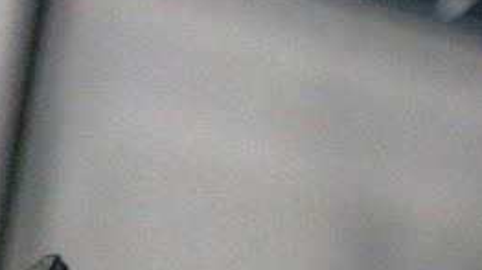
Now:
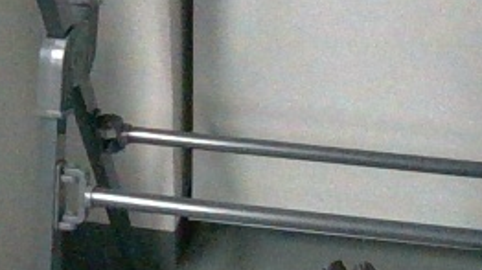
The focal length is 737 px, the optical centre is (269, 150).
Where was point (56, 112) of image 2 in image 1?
out of view
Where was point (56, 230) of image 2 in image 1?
out of view
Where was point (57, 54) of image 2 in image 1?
out of view
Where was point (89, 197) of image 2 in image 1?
out of view
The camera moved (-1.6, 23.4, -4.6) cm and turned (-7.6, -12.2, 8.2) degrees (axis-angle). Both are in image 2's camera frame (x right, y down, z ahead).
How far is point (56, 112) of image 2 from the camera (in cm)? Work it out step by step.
Same point in image 1: out of view, so can't triangulate
Estimated depth ≈ 92.2 cm
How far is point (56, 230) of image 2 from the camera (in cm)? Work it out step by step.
Same point in image 1: out of view, so can't triangulate
Estimated depth ≈ 99.2 cm
